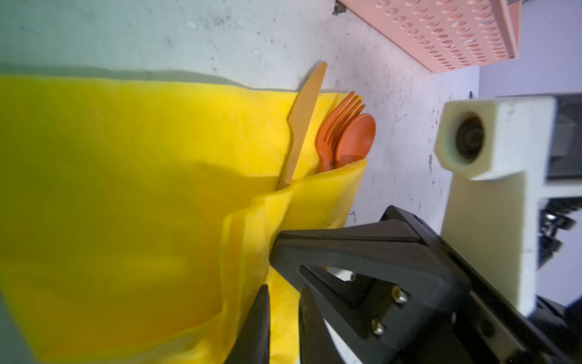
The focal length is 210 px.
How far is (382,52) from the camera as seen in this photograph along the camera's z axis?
0.206m

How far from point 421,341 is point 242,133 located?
131 millimetres

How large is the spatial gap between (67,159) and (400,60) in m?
0.285

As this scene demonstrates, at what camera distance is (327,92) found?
0.154m

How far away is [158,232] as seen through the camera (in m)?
0.087

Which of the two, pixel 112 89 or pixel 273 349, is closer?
pixel 112 89

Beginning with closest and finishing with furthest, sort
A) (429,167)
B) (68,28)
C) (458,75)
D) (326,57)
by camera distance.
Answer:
(68,28) < (326,57) < (429,167) < (458,75)

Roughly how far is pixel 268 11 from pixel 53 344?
0.545 feet

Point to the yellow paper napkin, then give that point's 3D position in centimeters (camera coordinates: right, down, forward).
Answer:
(125, 188), at (-6.4, 0.2, 7.8)

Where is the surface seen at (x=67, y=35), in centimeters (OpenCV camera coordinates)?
(-7.5, -4.6, 6.7)

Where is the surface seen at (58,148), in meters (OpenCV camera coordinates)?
(-0.077, -0.010, 0.067)

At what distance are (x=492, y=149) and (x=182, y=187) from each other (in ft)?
0.422

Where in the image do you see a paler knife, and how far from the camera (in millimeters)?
[304, 118], 132 millimeters

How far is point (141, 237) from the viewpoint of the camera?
8.3 cm

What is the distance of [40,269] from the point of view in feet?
0.220

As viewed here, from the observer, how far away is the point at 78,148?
0.070 metres

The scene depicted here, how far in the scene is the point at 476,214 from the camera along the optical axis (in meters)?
0.104

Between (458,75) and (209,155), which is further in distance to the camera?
(458,75)

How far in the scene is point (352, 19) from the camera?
171 millimetres

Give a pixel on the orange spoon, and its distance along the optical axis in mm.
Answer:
(356,138), 156 mm
